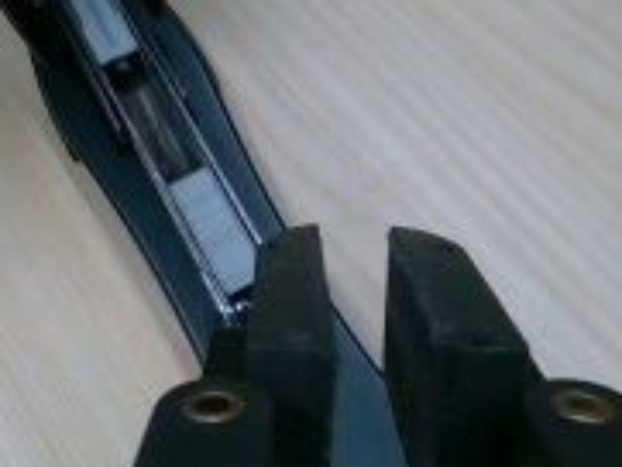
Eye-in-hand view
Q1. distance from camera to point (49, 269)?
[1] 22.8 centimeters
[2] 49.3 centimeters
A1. 1

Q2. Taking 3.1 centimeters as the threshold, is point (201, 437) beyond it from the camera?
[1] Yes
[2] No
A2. 1

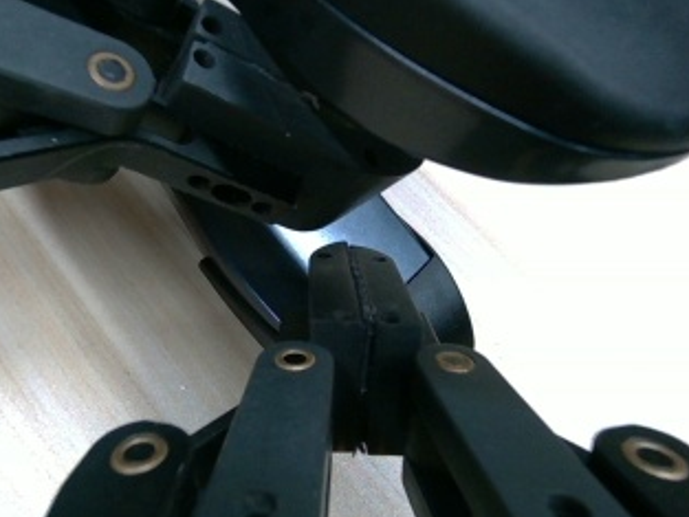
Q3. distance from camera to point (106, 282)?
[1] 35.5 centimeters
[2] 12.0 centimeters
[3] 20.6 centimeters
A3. 2

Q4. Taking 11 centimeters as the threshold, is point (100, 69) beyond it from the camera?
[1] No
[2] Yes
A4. 1

